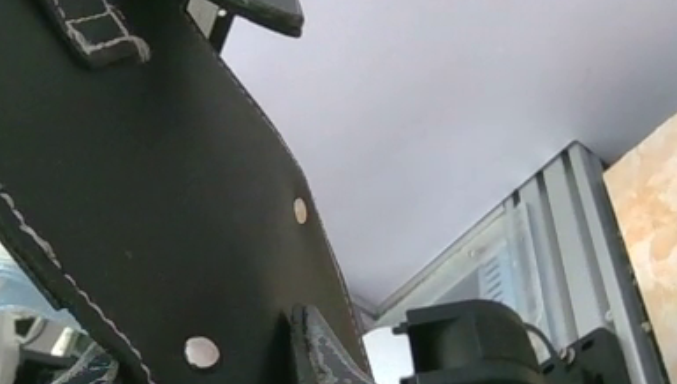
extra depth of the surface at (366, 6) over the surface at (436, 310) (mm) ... 189
